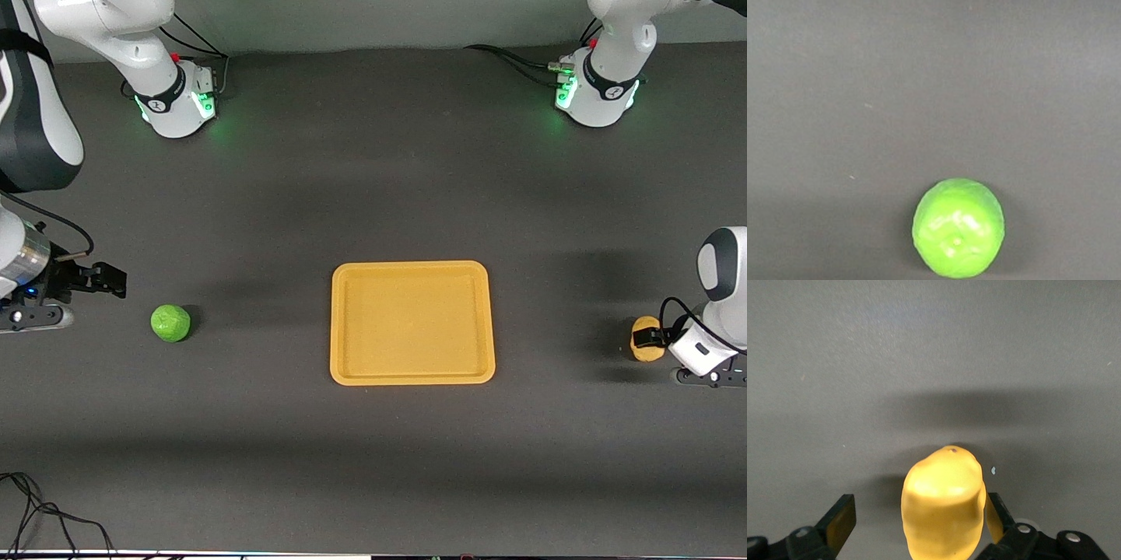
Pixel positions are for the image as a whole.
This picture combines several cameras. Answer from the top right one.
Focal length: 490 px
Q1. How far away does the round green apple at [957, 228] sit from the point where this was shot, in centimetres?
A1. 35 centimetres.

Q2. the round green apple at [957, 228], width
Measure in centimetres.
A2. 7 centimetres.

